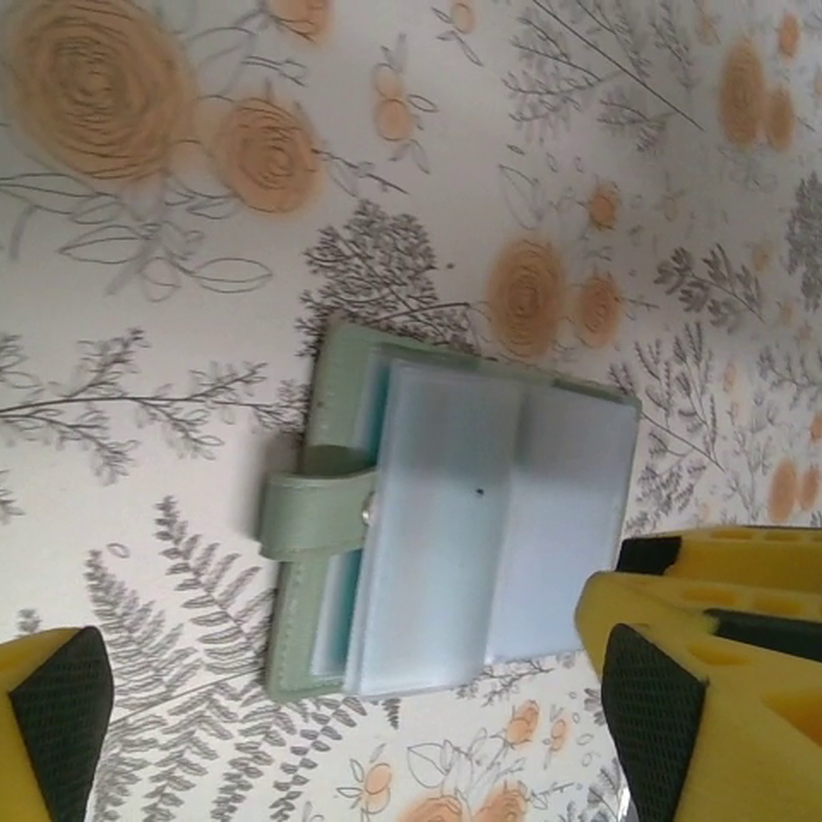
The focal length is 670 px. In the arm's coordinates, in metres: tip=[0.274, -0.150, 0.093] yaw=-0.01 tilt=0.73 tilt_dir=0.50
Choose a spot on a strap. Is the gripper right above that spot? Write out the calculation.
Strap: pixel (312, 514)
Where the gripper would land: (147, 529)
Error right in the image: about 0.041 m
Error up in the image: about -0.003 m
Image right, in the arm's axes = (cos(yaw), sin(yaw)) = (cos(-0.01), sin(-0.01)) = (1.000, -0.010)
Image up, in the arm's axes = (-sin(yaw), cos(yaw)) = (0.010, 1.000)
Move = error right * image right + error up * image up = 0.041 * (1.000, -0.010) + (-0.003) * (0.010, 1.000) = (0.041, -0.003) m
New position = tip + move = (0.274, -0.150) + (0.041, -0.003) = (0.315, -0.153) m
Length of the move = sqrt(0.041^2 + (-0.003)^2) = 0.041 m
Lined up (within 0.02 m)? 0.041 >= 0.02, so no
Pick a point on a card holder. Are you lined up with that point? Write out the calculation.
Card holder: pixel (440, 526)
Where the gripper would land: (147, 529)
Error right in the image: about 0.087 m
Error up in the image: about -0.014 m
Image right, in the arm's axes = (cos(yaw), sin(yaw)) = (cos(-0.01), sin(-0.01)) = (1.000, -0.010)
Image up, in the arm's axes = (-sin(yaw), cos(yaw)) = (0.010, 1.000)
Move = error right * image right + error up * image up = 0.087 * (1.000, -0.010) + (-0.014) * (0.010, 1.000) = (0.087, -0.015) m
New position = tip + move = (0.274, -0.150) + (0.087, -0.015) = (0.361, -0.165) m
Length of the move = sqrt(0.087^2 + (-0.015)^2) = 0.088 m
Lined up (within 0.02 m)? 0.088 >= 0.02, so no
